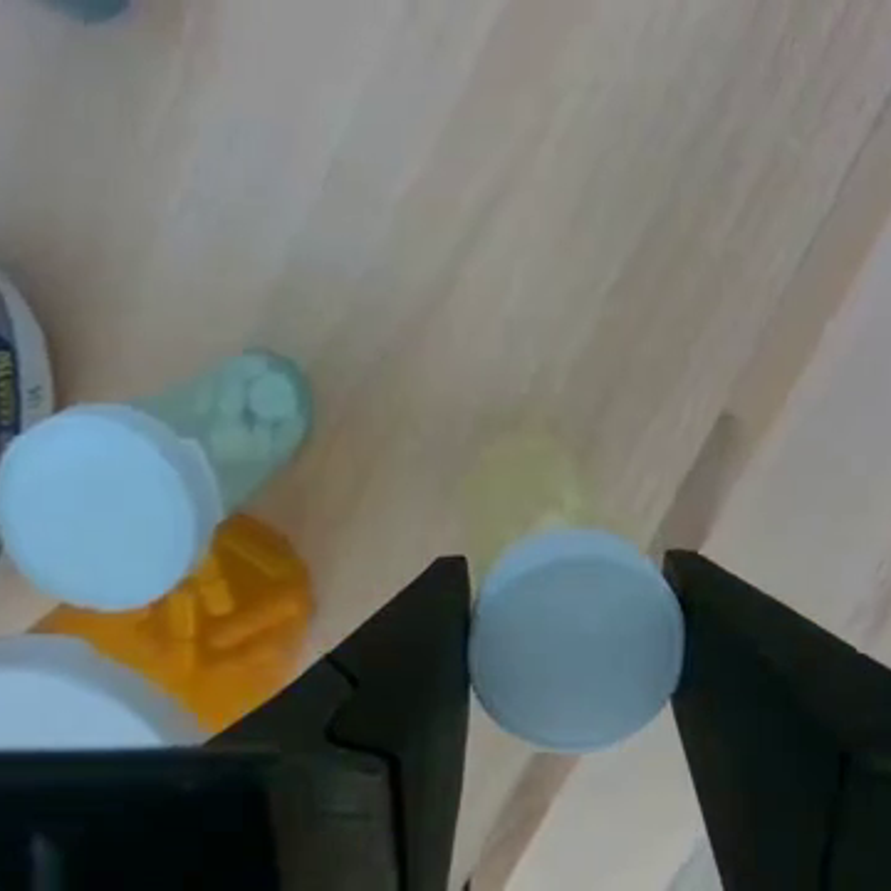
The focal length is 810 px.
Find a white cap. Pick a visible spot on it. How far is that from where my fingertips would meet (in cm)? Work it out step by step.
Where the fingertips would meet: pixel (562, 593), depth ≈ 11.0 cm
White cap: pixel (110, 493), depth ≈ 9.7 cm
Ahead = object depth - fingertip depth = 9.7 - 11.0 = -1.3 cm
Right of the fingertips ≈ -5.6 cm
Down from the fingertips ≈ -1.4 cm
Total distance = sqrt(ahead^2 + right^2 + down^2) = sqrt((-1.3)^2 + (-5.6)^2 + (-1.4)^2) = 5.9 cm
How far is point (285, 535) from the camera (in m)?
0.164
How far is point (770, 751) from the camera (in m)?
0.072
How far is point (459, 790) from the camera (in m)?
0.092
